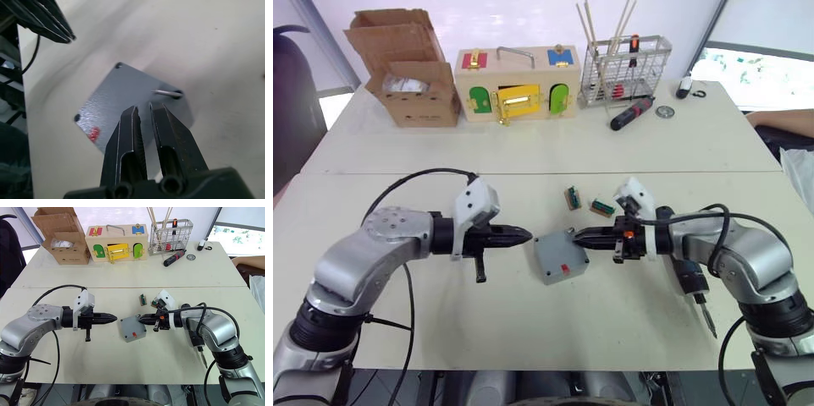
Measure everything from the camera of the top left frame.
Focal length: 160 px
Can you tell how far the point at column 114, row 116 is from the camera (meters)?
0.132 m.
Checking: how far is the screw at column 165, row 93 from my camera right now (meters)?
0.111 m.
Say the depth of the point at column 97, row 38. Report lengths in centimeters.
29.5 cm.
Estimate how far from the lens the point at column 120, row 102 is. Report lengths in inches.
5.0 in.
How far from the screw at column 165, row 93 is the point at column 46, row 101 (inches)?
8.5 in.
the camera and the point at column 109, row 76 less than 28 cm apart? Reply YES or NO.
YES.
